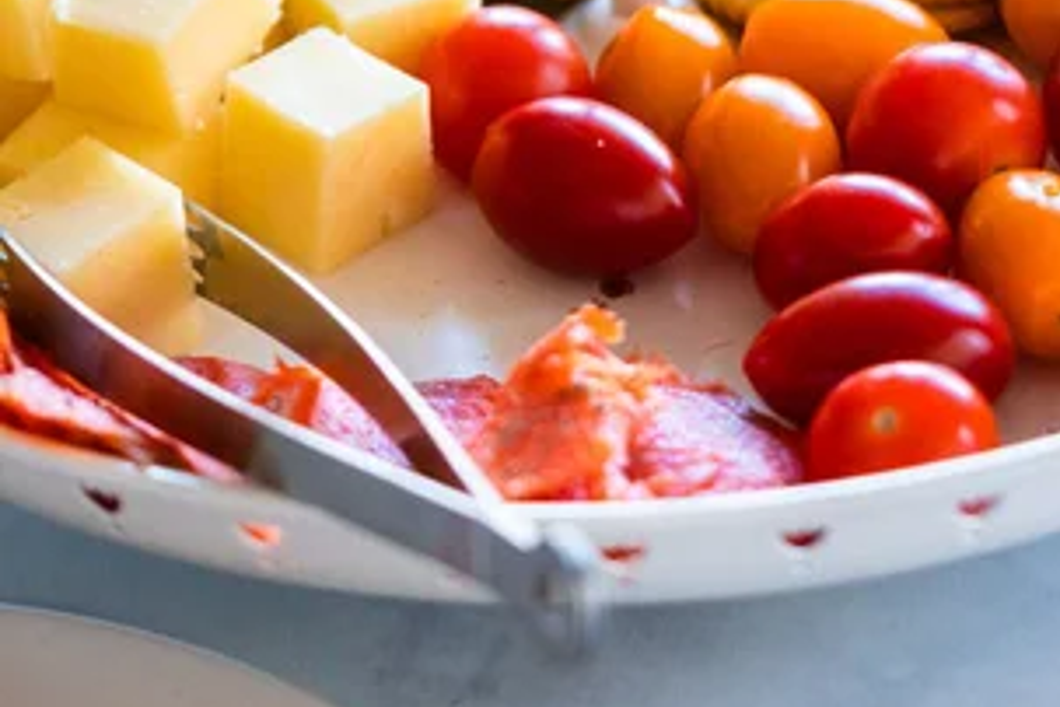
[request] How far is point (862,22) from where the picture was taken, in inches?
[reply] Around 20 inches.
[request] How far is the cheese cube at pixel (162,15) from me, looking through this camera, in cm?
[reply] 48 centimeters.
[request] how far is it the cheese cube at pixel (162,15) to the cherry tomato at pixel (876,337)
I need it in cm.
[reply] Approximately 10 centimeters.
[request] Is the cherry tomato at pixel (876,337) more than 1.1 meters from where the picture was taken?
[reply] No
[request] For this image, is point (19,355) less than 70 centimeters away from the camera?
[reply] Yes
